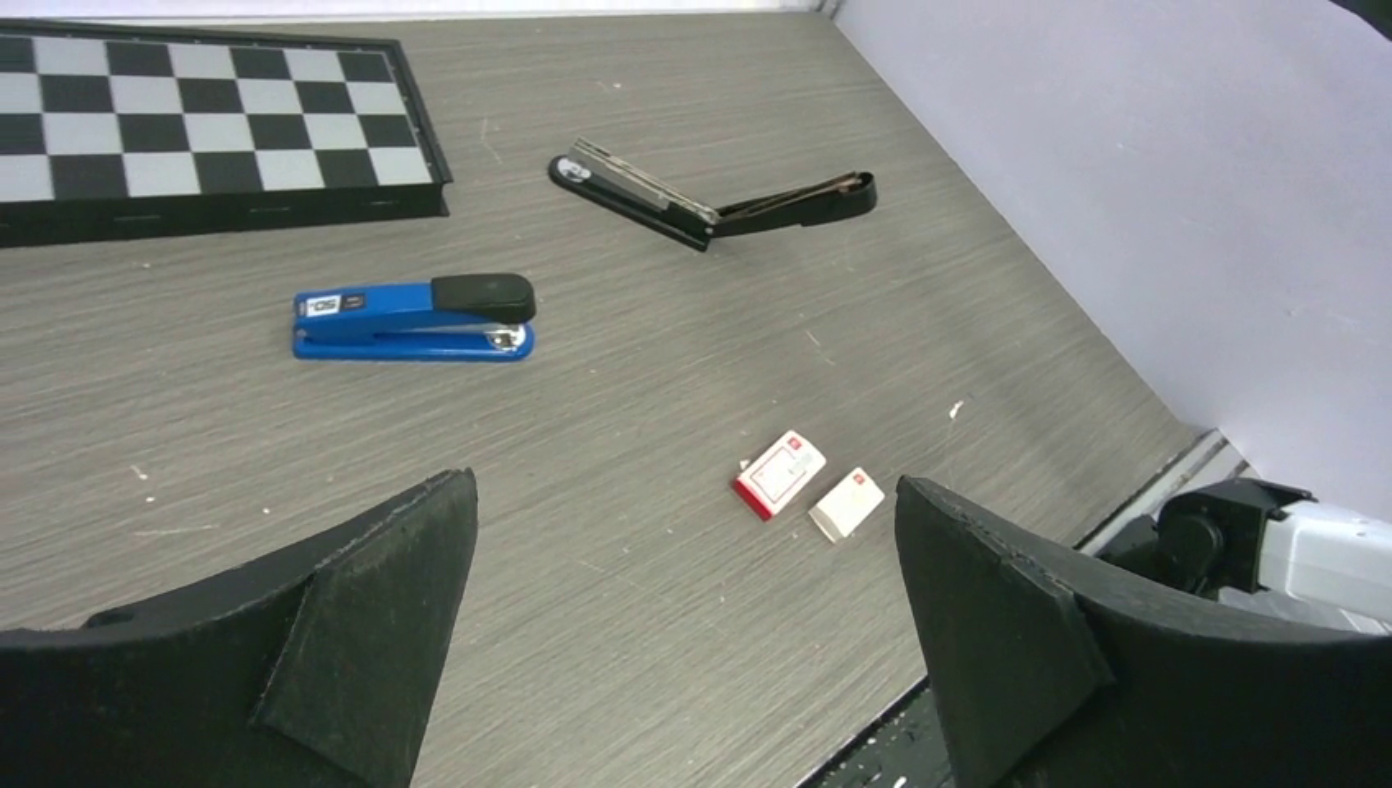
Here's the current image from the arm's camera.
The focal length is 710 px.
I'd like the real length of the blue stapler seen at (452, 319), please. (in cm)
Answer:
approx. 14.3 cm
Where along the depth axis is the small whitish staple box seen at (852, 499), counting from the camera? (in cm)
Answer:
approx. 52.4 cm
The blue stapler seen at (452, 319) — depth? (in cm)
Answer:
approx. 45.4 cm
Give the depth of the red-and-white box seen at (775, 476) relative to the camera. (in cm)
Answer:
approx. 51.2 cm
